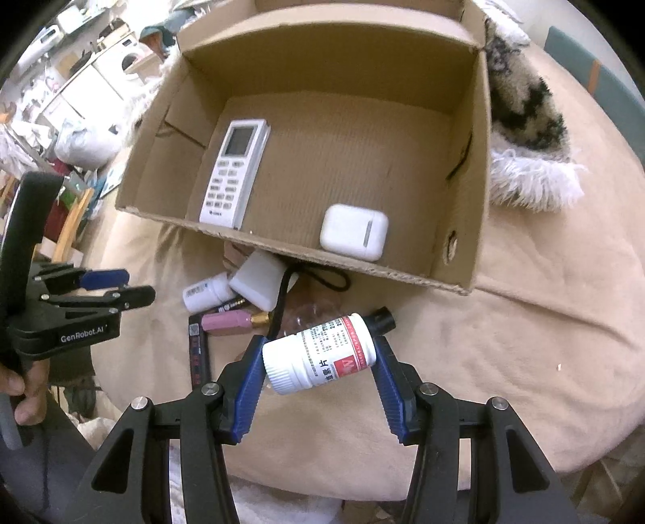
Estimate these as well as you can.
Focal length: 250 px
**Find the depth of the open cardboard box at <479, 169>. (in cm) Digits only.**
12

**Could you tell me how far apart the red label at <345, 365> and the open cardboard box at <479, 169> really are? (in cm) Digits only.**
14

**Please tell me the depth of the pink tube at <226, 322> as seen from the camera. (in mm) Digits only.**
206

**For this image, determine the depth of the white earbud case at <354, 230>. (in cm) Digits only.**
21

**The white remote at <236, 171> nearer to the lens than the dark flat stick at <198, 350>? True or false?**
false

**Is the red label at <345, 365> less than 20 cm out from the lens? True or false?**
true

